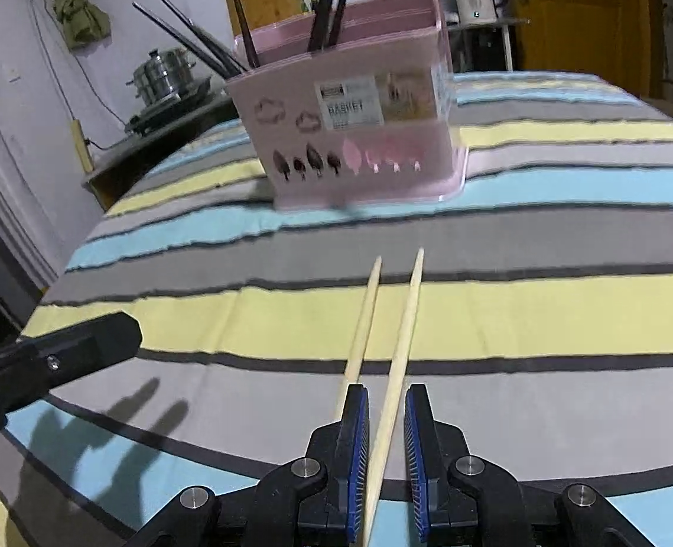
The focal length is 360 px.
The distance from the camera to pixel [182, 162] is 19 inches.
The distance from the camera to the striped tablecloth at [623, 299] is 5 inches.
The distance from the camera to pixel [578, 26] is 43 inches.
The distance from the camera to pixel [379, 22] is 8 inches.
The distance from the camera to pixel [607, 157] is 8 inches.
The distance from the camera to pixel [566, 33] is 44 inches.
Pixel [383, 308] has a depth from the camera of 7 inches.
